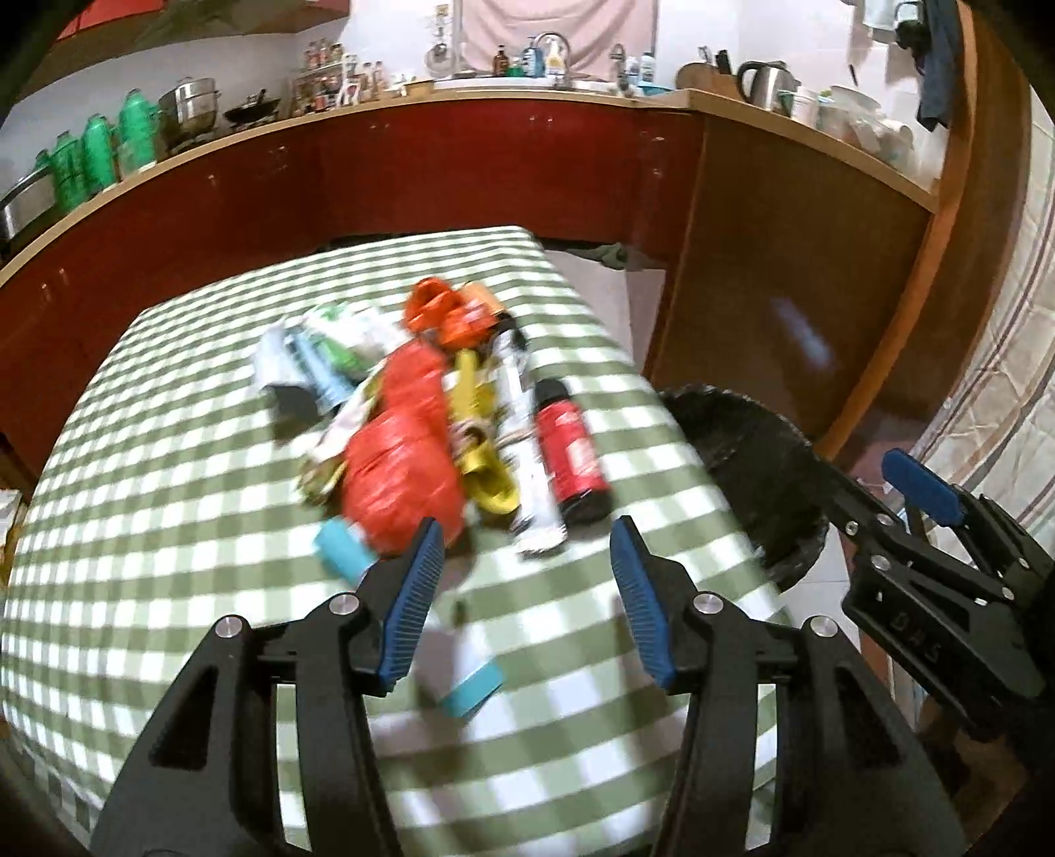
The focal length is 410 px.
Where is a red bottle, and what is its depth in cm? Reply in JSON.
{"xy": [577, 480], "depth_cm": 15.3}
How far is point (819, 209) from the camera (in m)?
0.52
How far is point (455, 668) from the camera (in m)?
0.12
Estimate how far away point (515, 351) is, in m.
0.20
